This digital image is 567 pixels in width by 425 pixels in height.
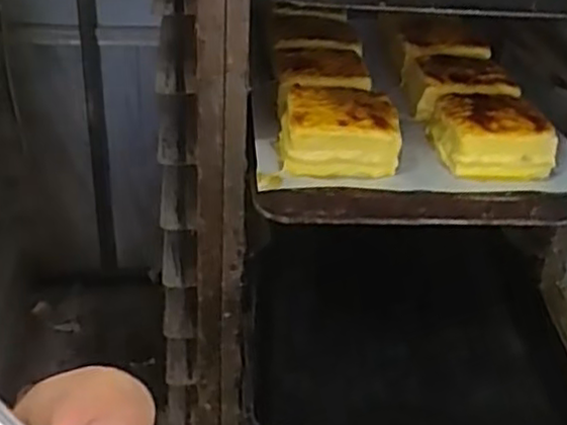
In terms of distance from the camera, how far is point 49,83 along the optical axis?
145.6 cm

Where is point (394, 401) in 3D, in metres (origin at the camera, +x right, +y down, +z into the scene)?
(0.138, 0.234, 0.898)

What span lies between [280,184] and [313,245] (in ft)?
0.650

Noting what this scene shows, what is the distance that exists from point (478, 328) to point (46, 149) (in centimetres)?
105.3

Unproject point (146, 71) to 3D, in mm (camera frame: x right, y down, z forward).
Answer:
(-274, -281, 1440)

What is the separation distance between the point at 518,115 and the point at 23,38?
95.3 centimetres

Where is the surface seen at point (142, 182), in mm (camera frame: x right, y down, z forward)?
(-329, -70, 1687)

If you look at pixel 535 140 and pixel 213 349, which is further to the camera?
pixel 213 349

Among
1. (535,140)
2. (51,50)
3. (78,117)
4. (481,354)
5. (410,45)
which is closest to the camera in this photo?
(535,140)

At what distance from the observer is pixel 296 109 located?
2.685 feet

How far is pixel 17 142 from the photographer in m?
1.582

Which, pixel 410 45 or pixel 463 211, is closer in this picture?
pixel 463 211

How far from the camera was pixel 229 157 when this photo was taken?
0.849 metres

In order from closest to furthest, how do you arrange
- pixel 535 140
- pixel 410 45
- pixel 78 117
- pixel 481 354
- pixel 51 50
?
1. pixel 535 140
2. pixel 481 354
3. pixel 410 45
4. pixel 51 50
5. pixel 78 117

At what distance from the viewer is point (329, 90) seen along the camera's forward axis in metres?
0.851

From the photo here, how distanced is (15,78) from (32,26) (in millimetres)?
134

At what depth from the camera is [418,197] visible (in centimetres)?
78.8

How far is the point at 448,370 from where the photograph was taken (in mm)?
921

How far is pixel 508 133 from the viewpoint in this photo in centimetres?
80.1

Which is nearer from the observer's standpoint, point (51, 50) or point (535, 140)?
point (535, 140)

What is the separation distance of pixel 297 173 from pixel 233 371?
0.362 m

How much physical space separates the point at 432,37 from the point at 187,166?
408 mm

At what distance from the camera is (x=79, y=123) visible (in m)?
1.553
